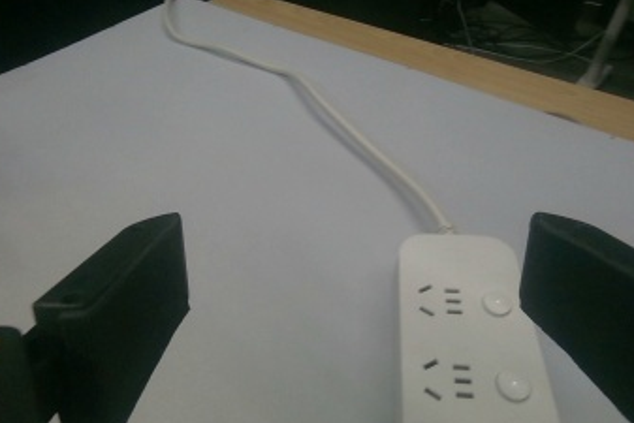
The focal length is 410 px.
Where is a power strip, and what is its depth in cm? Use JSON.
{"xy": [475, 378], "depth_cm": 18.9}
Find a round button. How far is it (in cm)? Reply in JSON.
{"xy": [514, 386], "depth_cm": 18.5}
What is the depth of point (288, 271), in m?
0.273
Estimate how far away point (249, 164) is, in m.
0.348
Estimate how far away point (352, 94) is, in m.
0.407
